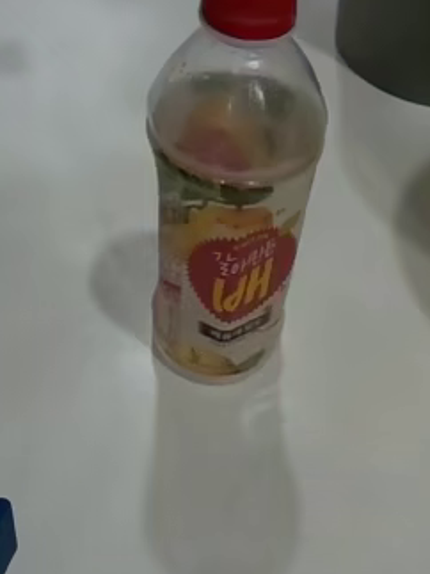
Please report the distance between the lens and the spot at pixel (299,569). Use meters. 0.302 m.
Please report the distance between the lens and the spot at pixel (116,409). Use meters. 0.345 m.
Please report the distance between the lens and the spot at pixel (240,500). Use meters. 0.320 m.
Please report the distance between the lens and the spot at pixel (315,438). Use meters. 0.343 m.
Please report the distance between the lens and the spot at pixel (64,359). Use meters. 0.360 m.
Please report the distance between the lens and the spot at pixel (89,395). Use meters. 0.348 m.
